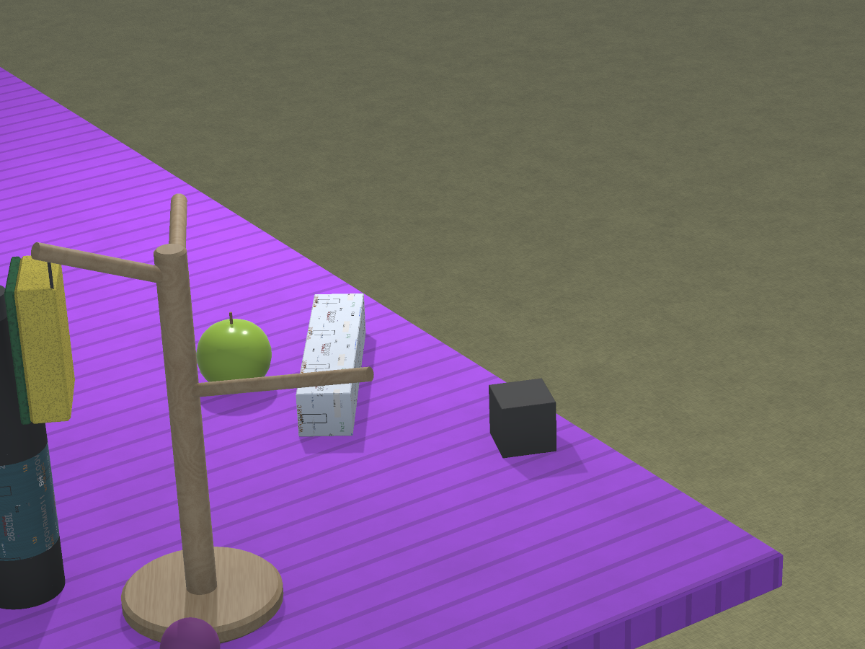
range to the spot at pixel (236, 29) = 581 cm
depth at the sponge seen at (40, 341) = 132 cm
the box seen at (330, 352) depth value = 174 cm
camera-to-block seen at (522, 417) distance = 163 cm
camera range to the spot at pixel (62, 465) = 166 cm
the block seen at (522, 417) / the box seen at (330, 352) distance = 19 cm
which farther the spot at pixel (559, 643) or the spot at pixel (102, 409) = The spot at pixel (102, 409)
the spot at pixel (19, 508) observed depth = 144 cm
